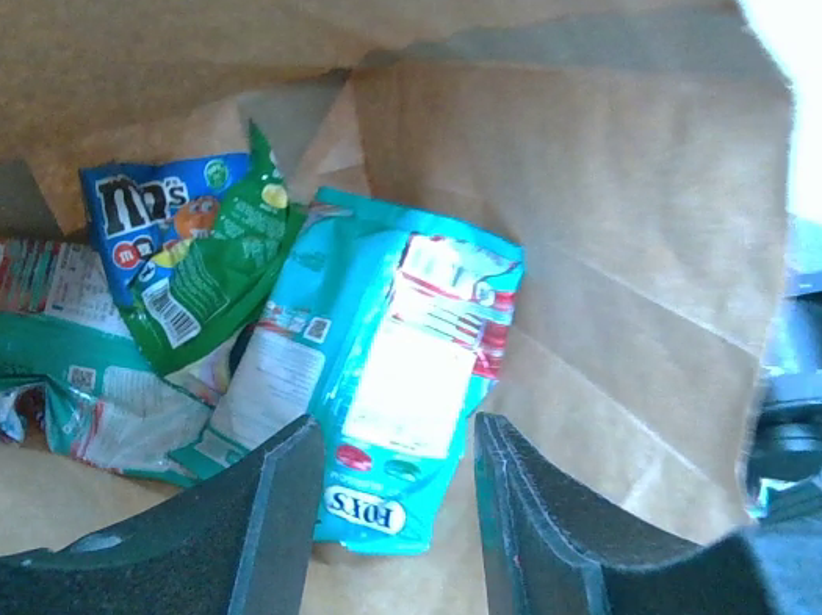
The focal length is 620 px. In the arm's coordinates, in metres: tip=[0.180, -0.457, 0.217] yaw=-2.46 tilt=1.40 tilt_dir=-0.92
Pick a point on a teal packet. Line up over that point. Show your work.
Teal packet: pixel (387, 279)
Where the gripper would land: (348, 554)
Error right in the image ≈ 0.010 m
Error up in the image ≈ 0.126 m
Image right, in the arm's axes = (cos(yaw), sin(yaw)) = (cos(-2.46), sin(-2.46)) = (-0.777, -0.630)
Image up, in the arm's axes = (-sin(yaw), cos(yaw)) = (0.630, -0.777)
Move = error right × image right + error up × image up = 0.010 × (-0.777, -0.630) + 0.126 × (0.630, -0.777) = (0.072, -0.104) m
Target = tip + move = (0.180, -0.457) + (0.072, -0.104) = (0.252, -0.561) m
Distance to move = √(0.072² + (-0.104)²) = 0.126 m
Lined up already (within 0.02 m)? 0.126 ≥ 0.02, so no
